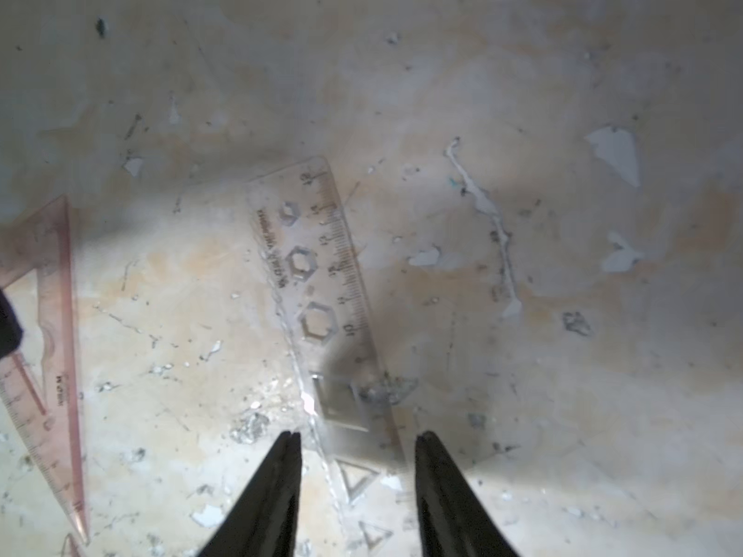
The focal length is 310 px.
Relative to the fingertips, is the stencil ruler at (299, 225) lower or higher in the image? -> higher
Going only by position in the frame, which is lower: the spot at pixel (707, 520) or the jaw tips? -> the spot at pixel (707, 520)
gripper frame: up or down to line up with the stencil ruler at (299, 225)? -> up
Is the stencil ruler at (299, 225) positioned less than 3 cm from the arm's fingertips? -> nope
